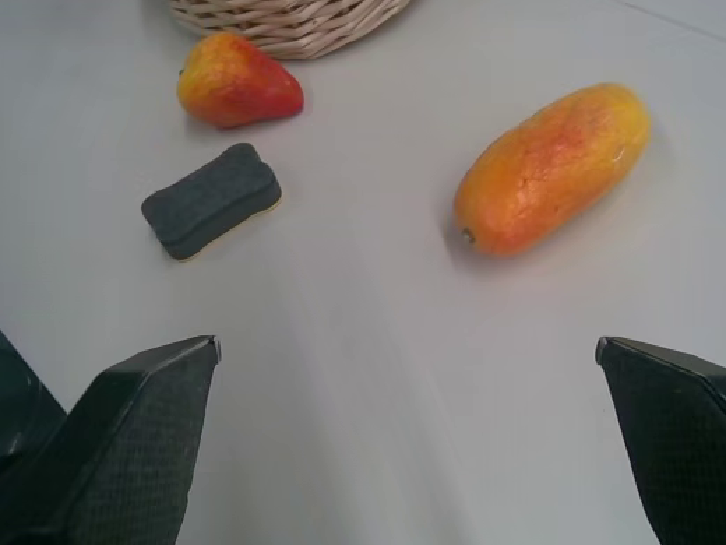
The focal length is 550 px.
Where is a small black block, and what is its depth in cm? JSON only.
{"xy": [235, 186], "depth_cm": 29.7}
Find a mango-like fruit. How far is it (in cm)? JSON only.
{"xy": [564, 158], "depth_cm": 24.8}
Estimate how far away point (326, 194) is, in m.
0.32
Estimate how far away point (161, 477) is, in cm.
7.5
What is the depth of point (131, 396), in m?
0.07
